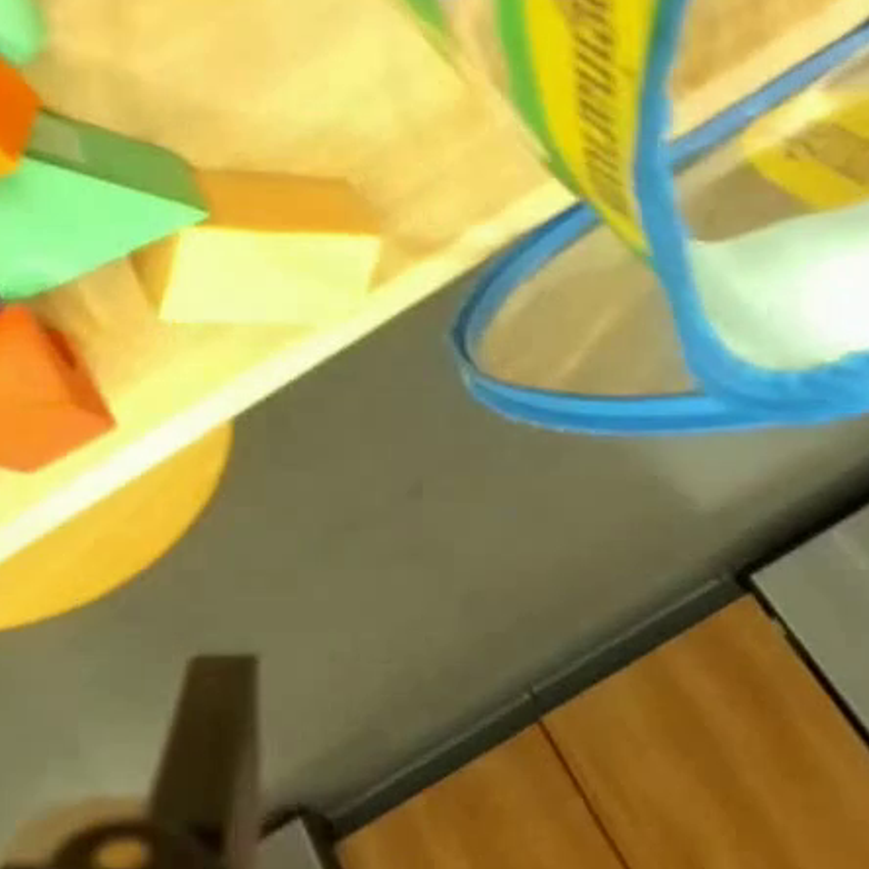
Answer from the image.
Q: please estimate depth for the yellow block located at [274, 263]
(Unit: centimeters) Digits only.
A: 48.2
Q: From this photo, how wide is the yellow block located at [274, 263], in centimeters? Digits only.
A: 5.0
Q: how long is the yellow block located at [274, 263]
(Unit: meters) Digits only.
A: 0.080
